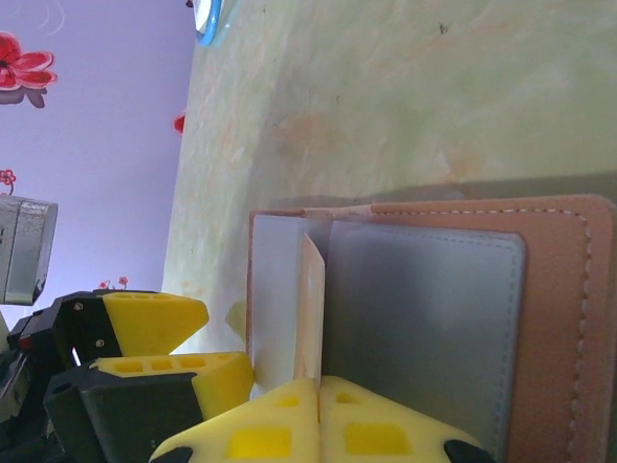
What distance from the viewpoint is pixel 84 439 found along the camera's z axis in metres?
0.135

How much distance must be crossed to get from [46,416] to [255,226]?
0.375 feet

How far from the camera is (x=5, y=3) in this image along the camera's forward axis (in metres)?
0.501

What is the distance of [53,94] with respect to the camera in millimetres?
536

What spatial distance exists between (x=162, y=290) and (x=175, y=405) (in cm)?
42.8

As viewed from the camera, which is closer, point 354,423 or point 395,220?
point 354,423

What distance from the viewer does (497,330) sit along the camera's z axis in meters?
0.074

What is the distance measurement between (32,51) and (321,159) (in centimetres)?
54.6

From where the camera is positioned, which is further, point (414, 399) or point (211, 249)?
point (211, 249)

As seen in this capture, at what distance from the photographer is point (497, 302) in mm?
75

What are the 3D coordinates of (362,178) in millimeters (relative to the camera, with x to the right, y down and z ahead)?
(17, -17, 130)

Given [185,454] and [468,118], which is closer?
[185,454]

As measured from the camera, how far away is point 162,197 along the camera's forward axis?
0.617 metres

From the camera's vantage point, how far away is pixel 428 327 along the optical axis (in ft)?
0.295

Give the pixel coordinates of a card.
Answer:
[309,301]

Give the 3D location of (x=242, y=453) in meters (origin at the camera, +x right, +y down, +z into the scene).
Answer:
(-0.012, 0.040, 0.072)

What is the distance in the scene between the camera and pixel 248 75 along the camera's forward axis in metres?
0.270
